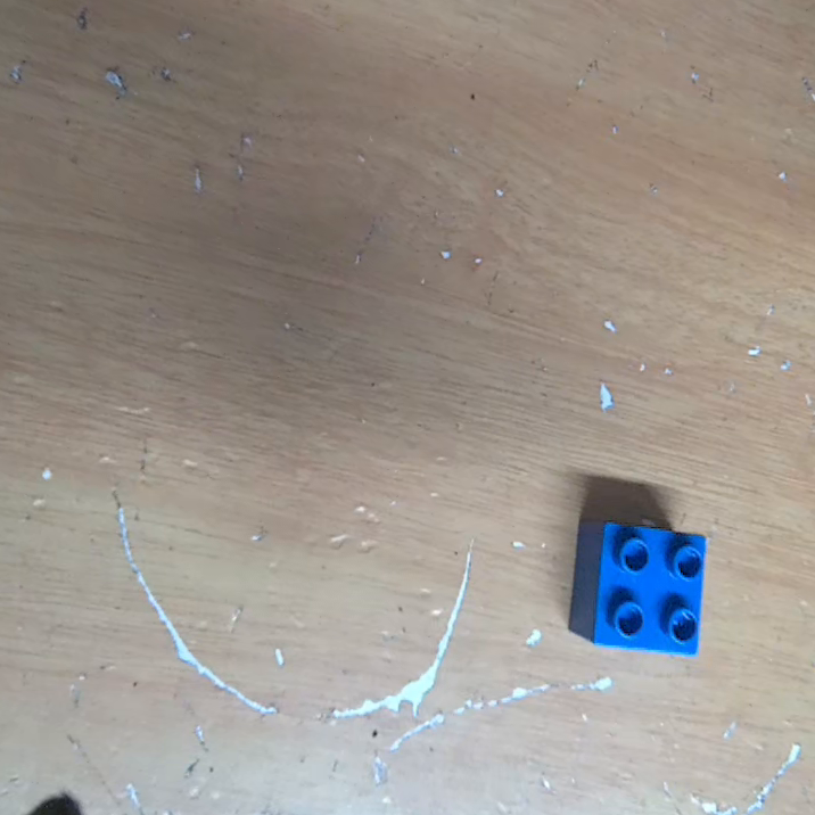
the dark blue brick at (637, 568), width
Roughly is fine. 4 cm.
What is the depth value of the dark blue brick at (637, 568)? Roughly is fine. 22 cm.
